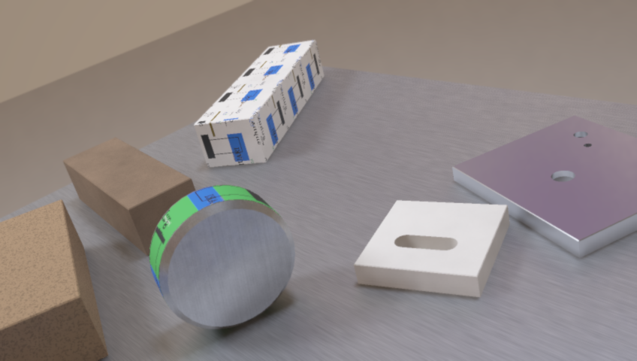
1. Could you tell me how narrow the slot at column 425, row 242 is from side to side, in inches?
0.6 inches
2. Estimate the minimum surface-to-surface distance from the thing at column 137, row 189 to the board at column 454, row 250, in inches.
6.3 inches
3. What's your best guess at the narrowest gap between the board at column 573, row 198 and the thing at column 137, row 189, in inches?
7.9 inches
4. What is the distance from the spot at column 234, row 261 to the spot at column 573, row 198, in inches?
8.8 inches
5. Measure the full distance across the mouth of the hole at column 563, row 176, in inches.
0.6 inches
